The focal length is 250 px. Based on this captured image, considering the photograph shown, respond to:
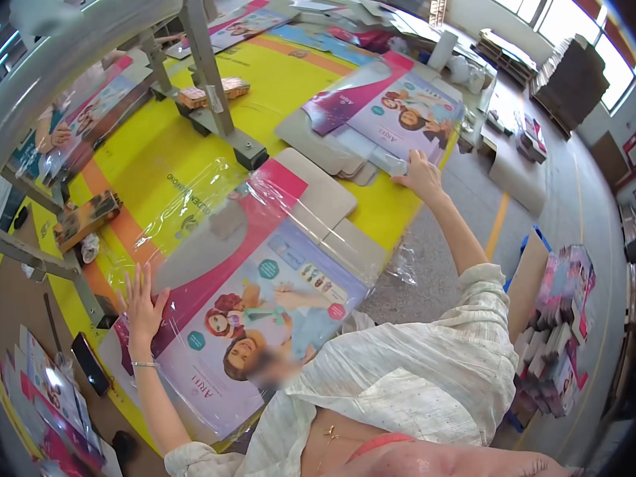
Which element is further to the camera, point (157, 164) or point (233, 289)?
point (157, 164)

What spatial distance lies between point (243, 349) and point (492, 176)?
193.1 cm

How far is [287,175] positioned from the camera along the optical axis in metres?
0.475

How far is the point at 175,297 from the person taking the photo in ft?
1.261

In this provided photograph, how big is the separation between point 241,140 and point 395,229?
0.392 m

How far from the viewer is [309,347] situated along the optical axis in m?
0.380

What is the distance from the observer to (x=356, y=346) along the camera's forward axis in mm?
314

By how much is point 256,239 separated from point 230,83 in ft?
1.651

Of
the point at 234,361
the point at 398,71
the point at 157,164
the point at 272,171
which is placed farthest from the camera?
the point at 398,71

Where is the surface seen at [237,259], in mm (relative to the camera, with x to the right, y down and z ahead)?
(-142, 37, 420)

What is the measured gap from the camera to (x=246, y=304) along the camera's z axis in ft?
1.314

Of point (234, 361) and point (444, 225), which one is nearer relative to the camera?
point (234, 361)

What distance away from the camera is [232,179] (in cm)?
53.3

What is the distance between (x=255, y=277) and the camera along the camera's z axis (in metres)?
0.415

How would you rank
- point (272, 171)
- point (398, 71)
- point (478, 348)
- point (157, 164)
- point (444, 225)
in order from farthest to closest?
point (398, 71), point (157, 164), point (272, 171), point (444, 225), point (478, 348)

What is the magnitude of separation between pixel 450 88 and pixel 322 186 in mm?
644

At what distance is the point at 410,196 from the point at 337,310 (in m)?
0.331

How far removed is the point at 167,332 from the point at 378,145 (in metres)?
0.607

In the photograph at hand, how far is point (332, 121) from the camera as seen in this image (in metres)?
0.564

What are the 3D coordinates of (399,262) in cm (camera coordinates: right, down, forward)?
(44.4, 13.3, 128.3)

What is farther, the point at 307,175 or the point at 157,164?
the point at 157,164

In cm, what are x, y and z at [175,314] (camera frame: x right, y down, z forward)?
(-25.6, 13.9, 37.8)

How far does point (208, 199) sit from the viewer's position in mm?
509
